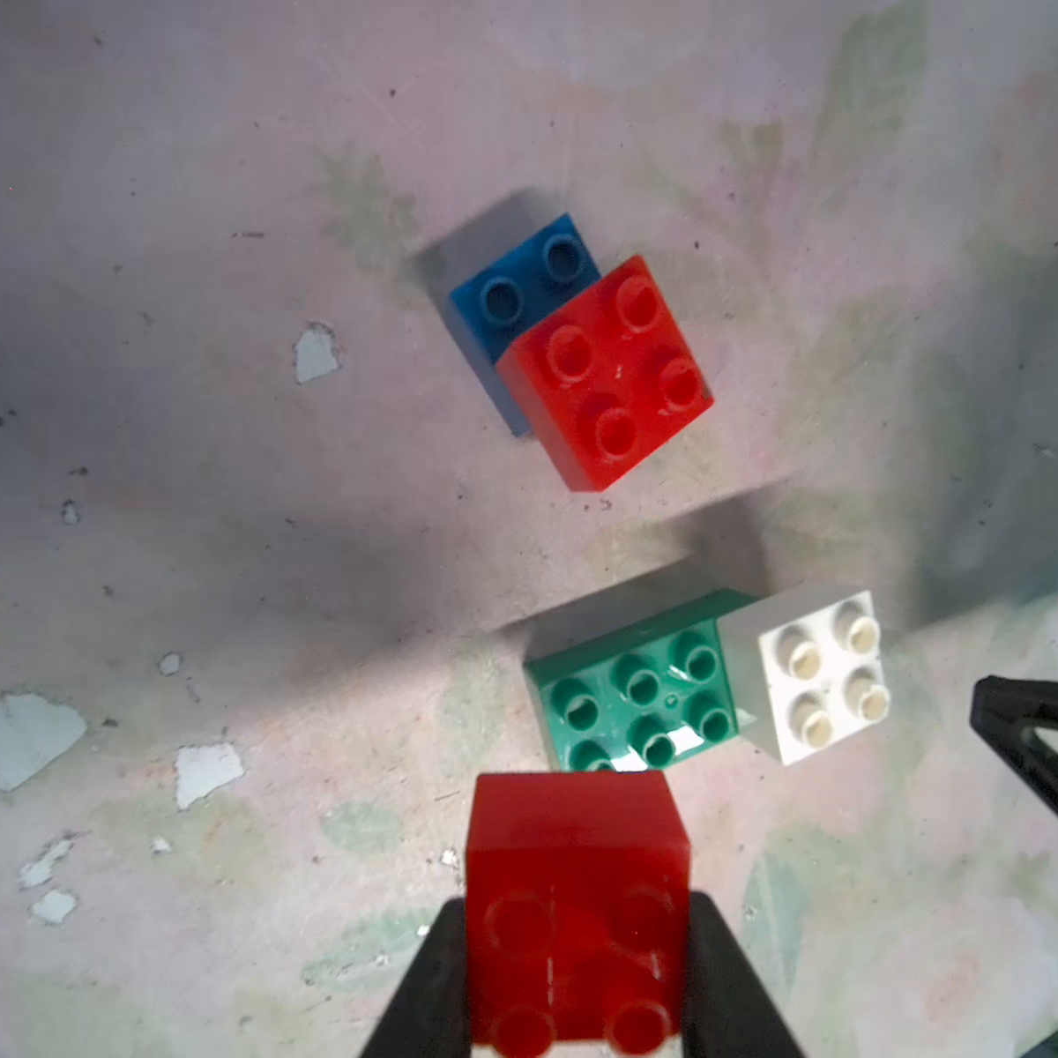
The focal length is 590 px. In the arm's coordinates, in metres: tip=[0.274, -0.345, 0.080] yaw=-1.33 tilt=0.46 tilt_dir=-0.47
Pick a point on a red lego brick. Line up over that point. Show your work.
Red lego brick: pixel (574, 839)
Where the gripper would land: (576, 901)
Error right in the image ~ -0.004 m
Error up in the image ~ 0.017 m
Image right, in the arm's axes = (cos(yaw), sin(yaw)) = (cos(-1.33), sin(-1.33)) = (0.238, -0.971)
Image up, in the arm's axes = (-sin(yaw), cos(yaw)) = (0.971, 0.238)
Move = error right * image right + error up * image up = -0.004 * (0.238, -0.971) + 0.017 * (0.971, 0.238) = (0.016, 0.008) m
Goal = tip + move = (0.274, -0.345) + (0.016, 0.008) = (0.290, -0.337) m
Length of the move = sqrt(0.016**2 + 0.008**2) = 0.018 m
Lined up before moving (within 0.02 m)? 0.018 < 0.02, so yes
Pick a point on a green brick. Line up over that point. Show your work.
Green brick: pixel (633, 692)
Where the gripper would land: (576, 901)
Error right in the image ~ 0.029 m
Error up in the image ~ 0.016 m
Image right, in the arm's axes = (cos(yaw), sin(yaw)) = (cos(-1.33), sin(-1.33)) = (0.238, -0.971)
Image up, in the arm's axes = (-sin(yaw), cos(yaw)) = (0.971, 0.238)
Move = error right * image right + error up * image up = 0.029 * (0.238, -0.971) + 0.016 * (0.971, 0.238) = (0.022, -0.024) m
Goal = tip + move = (0.274, -0.345) + (0.022, -0.024) = (0.296, -0.369) m
Length of the move = sqrt(0.022**2 + (-0.024)**2) = 0.033 m
Lined up before moving (within 0.02 m)? 0.033 >= 0.02, so no
